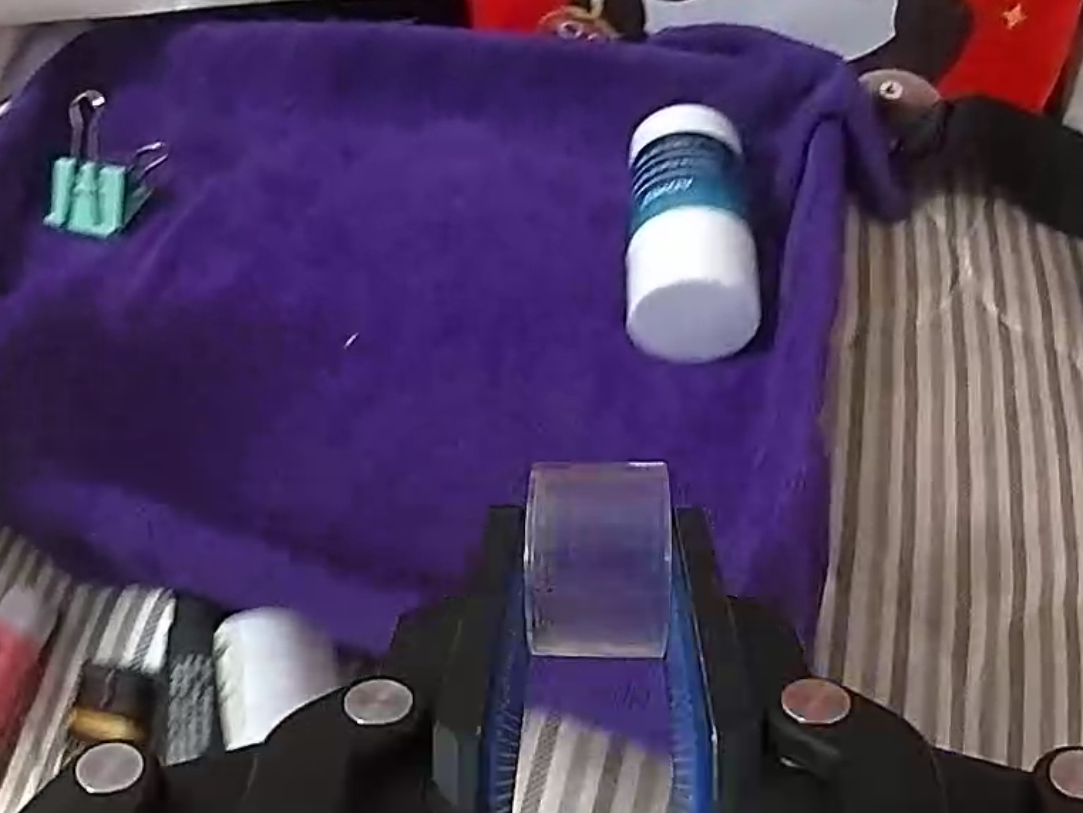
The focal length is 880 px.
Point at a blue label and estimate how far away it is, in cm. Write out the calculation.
Position in the image: (685, 168)
Edge pixels: (632, 187), (739, 171)
Size in the image = √((739 − 632)² + (187 − 171)²) = 108 px
Actual size ≈ 3.2 cm
Distance = focal length × actual size / size in the image = 880 × 3.2 / 108 = 26.1 cm
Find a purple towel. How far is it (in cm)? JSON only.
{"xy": [360, 309], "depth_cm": 26.7}
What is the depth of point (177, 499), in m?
0.23
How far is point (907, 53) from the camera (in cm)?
28.7
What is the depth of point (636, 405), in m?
0.24
